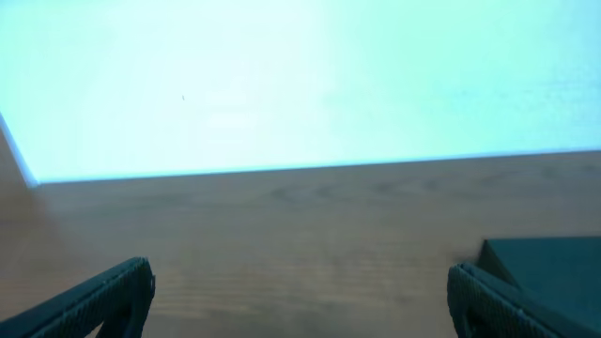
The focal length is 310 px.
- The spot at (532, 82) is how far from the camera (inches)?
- The depth is 23 inches.
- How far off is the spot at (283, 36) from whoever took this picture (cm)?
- About 54 centimetres.
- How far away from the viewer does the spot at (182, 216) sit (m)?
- Depth: 0.53 metres.
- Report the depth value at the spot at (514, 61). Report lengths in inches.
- It's about 22 inches away.
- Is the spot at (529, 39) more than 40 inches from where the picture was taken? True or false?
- false
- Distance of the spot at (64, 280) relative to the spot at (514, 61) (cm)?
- Close to 82 centimetres.
